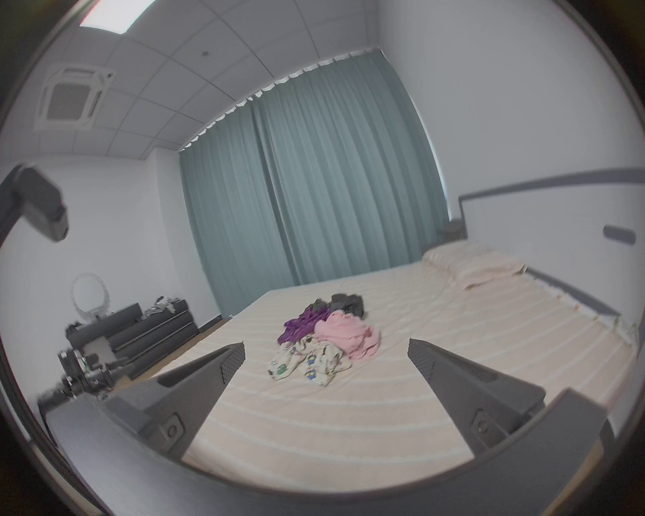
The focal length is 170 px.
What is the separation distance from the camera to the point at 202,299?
227.4 centimetres

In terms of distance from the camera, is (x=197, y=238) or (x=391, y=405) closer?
(x=391, y=405)

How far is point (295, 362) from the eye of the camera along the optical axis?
59.1 centimetres

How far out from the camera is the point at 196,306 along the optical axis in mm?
2145

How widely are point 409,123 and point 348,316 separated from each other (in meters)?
1.877

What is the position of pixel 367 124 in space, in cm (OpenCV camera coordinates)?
(45.1, -134.3, 145.1)

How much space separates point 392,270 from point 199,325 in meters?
2.630

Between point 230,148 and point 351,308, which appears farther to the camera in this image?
point 230,148

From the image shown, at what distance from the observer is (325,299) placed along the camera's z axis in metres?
1.143

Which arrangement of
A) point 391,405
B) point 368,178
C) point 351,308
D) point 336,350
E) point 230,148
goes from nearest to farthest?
point 391,405, point 336,350, point 351,308, point 368,178, point 230,148

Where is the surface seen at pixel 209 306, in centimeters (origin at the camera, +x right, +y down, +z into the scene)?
(-174.4, 75.0, 236.3)

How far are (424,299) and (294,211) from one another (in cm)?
150.4

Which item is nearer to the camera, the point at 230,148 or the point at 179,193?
the point at 230,148

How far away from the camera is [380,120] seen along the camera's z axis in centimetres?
140.8

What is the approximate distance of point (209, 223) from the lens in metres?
2.195

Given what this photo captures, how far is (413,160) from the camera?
144.1 centimetres

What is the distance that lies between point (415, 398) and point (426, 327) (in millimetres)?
288

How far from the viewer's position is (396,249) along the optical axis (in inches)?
65.09

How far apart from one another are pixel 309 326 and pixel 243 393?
377 mm

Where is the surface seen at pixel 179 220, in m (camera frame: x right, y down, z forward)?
(-2.126, -0.567, 2.120)

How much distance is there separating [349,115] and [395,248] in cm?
145.2

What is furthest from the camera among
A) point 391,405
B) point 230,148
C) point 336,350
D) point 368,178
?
point 230,148

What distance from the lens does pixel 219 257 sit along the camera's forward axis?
227.4cm
